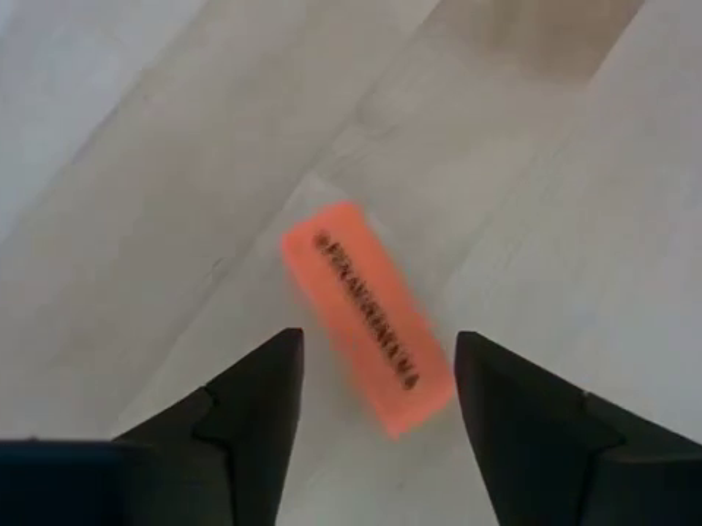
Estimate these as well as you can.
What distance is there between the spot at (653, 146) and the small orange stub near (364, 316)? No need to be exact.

Approximately 10 cm

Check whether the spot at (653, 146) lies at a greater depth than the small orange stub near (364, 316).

Yes

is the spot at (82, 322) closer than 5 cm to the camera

No

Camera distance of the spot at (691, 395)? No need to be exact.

Approximately 14 cm

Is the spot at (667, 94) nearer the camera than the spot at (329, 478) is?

No

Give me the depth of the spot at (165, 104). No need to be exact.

Approximately 12 cm

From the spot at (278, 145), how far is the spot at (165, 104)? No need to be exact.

Approximately 3 cm

